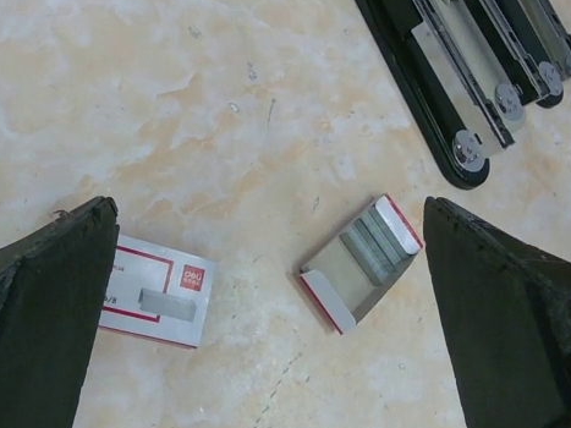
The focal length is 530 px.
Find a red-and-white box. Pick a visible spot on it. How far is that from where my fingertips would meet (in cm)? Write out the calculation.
Where the fingertips would meet: pixel (269, 211), depth: about 14.9 cm
Red-and-white box: pixel (162, 278), depth: about 23.0 cm
Forward = object depth - fingertip depth = 23.0 - 14.9 = 8.1 cm
Right of the fingertips: about -4.7 cm
Down from the fingertips: about 4.0 cm
Distance = sqrt(forward^2 + right^2 + down^2) = sqrt(8.1^2 + (-4.7)^2 + 4.0^2) = 10.2 cm
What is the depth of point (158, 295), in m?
0.227
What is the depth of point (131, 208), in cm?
24.5
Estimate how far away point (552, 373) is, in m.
0.081
